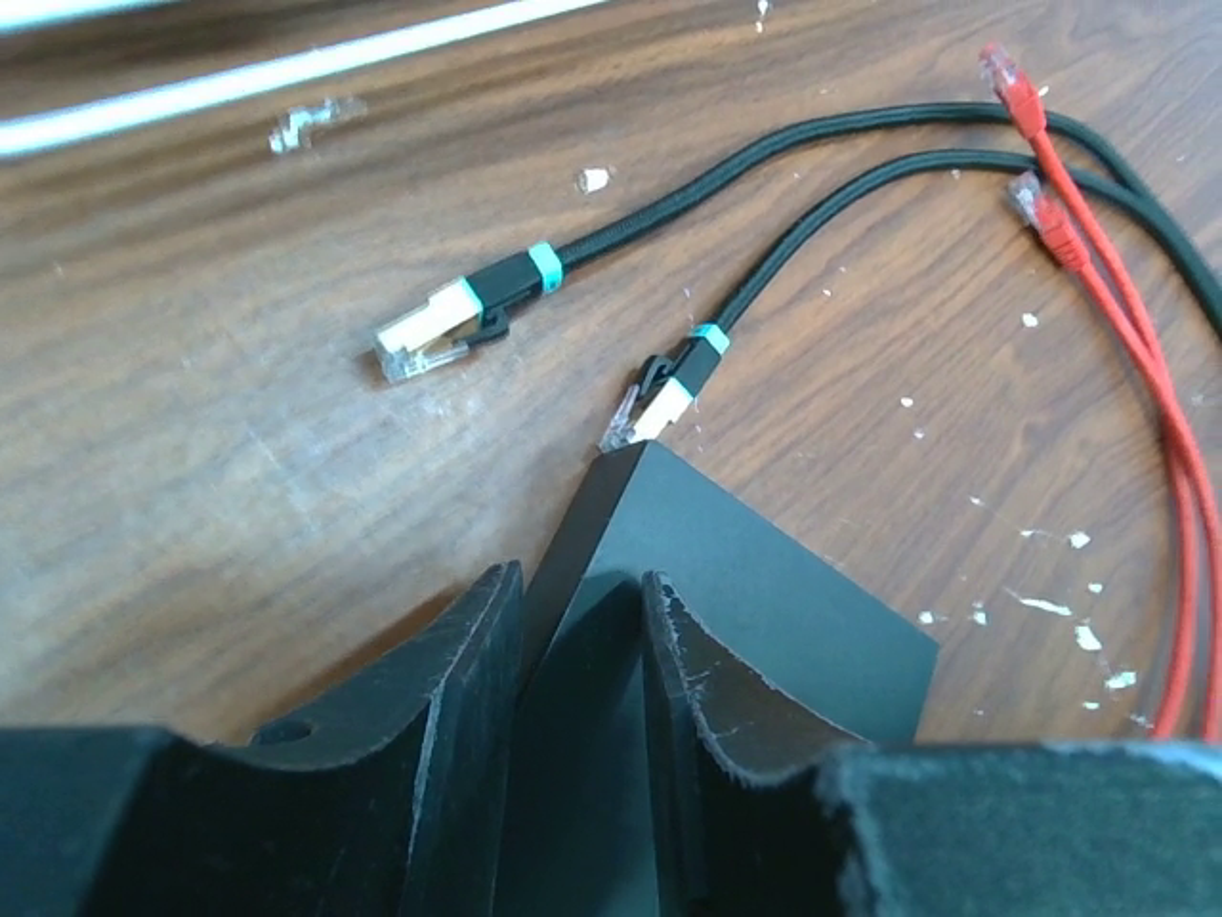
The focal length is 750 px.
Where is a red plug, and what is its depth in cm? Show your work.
Position in the image: (1016, 90)
Edges: (986, 46), (1041, 131)
Apparent size = √((1041 - 986)² + (131 - 46)²) = 101 px
Physical size ≈ 3.9 cm
Depth = focal length × physical size / apparent size = 750 × 3.9 / 101 = 29.0 cm
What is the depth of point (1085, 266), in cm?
28.9
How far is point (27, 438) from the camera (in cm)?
12.6
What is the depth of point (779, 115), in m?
0.227
